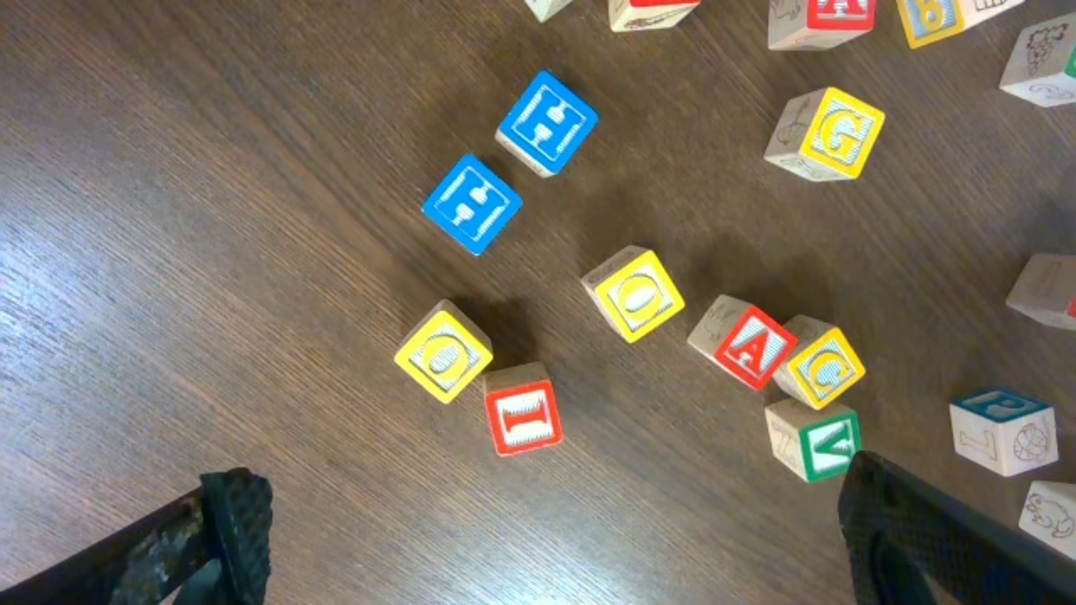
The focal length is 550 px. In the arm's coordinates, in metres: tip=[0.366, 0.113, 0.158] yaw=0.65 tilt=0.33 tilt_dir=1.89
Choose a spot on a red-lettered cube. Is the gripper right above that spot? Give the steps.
Red-lettered cube: pixel (522, 400)
Spot straight below the gripper: (496, 324)
Offset right in the picture ≈ 0.010 m
Offset up in the picture ≈ -0.028 m
Picture right, in the arm's axes = (cos(yaw), sin(yaw)) = (cos(0.65), sin(0.65)) = (0.796, 0.605)
Picture up, in the arm's axes = (-sin(yaw), cos(yaw)) = (-0.605, 0.796)
Move = offset right × picture right + offset up × picture up = 0.010 × (0.796, 0.605) + (-0.028) × (-0.605, 0.796) = (0.025, -0.016) m
Goal = tip + move = (0.366, 0.113) + (0.025, -0.016) = (0.391, 0.097) m
Length of the move = √(0.025² + (-0.016)²) = 0.030 m
Lined up (within 0.02 m)? 0.030 ≥ 0.02, so no
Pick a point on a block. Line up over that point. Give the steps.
Block: pixel (446, 352)
Spot straight below the gripper: (496, 324)
Offset right in the picture ≈ -0.022 m
Offset up in the picture ≈ -0.006 m
Picture right, in the arm's axes = (cos(yaw), sin(yaw)) = (cos(0.65), sin(0.65)) = (0.796, 0.605)
Picture up, in the arm's axes = (-sin(yaw), cos(yaw)) = (-0.605, 0.796)
Move = offset right × picture right + offset up × picture up = -0.022 × (0.796, 0.605) + (-0.006) × (-0.605, 0.796) = (-0.014, -0.018) m
Goal = tip + move = (0.366, 0.113) + (-0.014, -0.018) = (0.352, 0.095) m
Length of the move = √((-0.014)² + (-0.018)²) = 0.023 m
Already lined up (within 0.02 m)? 0.023 ≥ 0.02, so no
